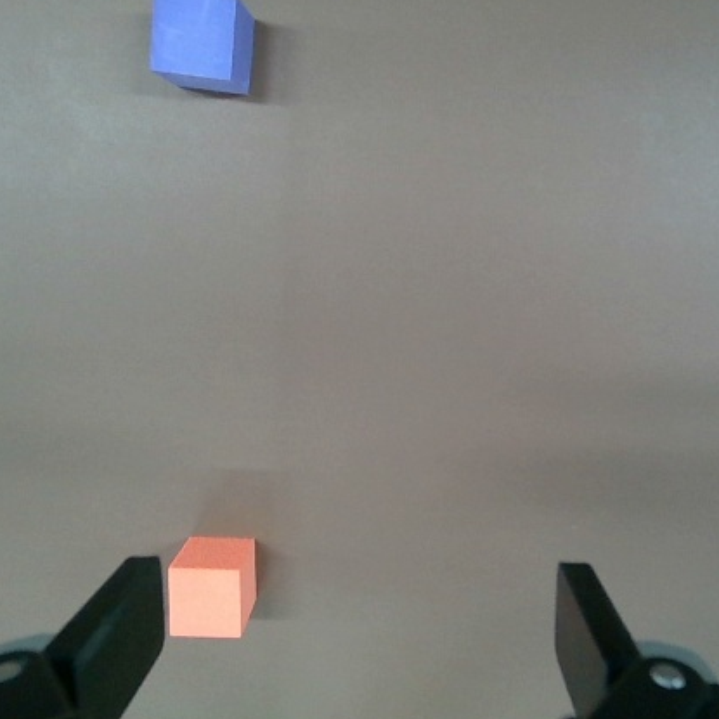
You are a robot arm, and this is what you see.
Distance of the blue block at (x=203, y=28) from the gripper fingertips?
about 44.3 centimetres
For alignment with the orange block at (x=210, y=574), how should the TCP move across and up or down in its own frame?
15.2 centimetres left and 18.8 centimetres down
Along the line the hand is pointing, how far ahead of the fingertips does the orange block at (x=210, y=574) lie?
about 37.5 centimetres
